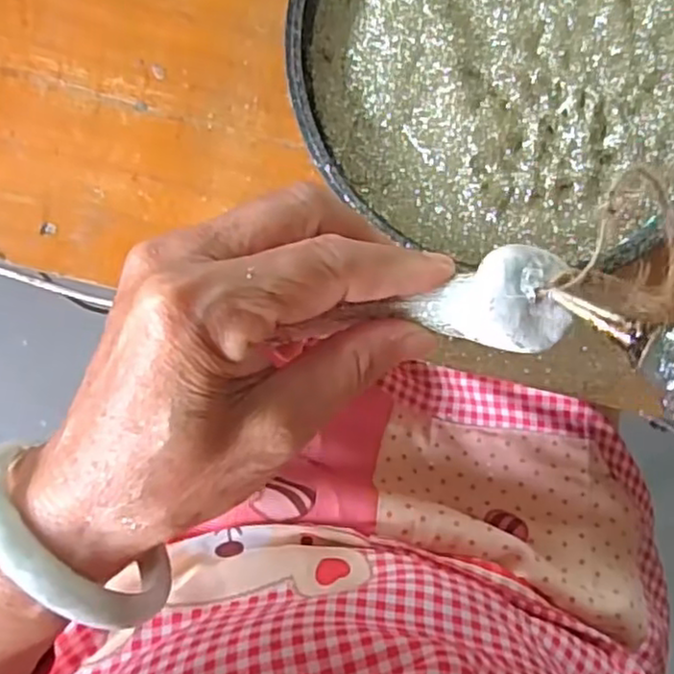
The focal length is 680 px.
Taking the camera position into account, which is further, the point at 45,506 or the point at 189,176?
the point at 189,176

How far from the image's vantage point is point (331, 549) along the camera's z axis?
373mm

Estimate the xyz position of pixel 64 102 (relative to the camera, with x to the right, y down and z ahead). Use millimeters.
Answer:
(-131, -115, 352)

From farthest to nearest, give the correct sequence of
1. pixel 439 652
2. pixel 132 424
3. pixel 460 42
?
pixel 460 42 → pixel 439 652 → pixel 132 424

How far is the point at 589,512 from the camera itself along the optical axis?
1.387ft

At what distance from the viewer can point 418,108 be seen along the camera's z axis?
0.344 m

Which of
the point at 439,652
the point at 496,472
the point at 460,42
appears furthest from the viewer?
the point at 496,472

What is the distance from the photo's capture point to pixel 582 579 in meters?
0.400

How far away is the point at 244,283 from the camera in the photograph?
178 millimetres

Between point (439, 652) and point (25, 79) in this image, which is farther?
point (25, 79)

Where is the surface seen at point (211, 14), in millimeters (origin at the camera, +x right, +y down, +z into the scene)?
(-61, -163, 351)

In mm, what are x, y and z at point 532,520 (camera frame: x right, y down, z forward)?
(124, 115, 421)

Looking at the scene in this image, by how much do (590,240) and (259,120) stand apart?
0.182m

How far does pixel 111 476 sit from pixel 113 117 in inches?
8.73

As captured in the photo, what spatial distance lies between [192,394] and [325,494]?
23.6 centimetres

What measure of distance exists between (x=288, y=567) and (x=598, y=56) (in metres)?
0.315

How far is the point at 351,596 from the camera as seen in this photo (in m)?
0.334

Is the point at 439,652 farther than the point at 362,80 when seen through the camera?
No

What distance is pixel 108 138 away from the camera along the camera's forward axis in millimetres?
351

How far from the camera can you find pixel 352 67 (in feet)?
1.126

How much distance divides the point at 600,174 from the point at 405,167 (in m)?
0.104

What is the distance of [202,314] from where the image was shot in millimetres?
175

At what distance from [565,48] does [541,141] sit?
51 millimetres
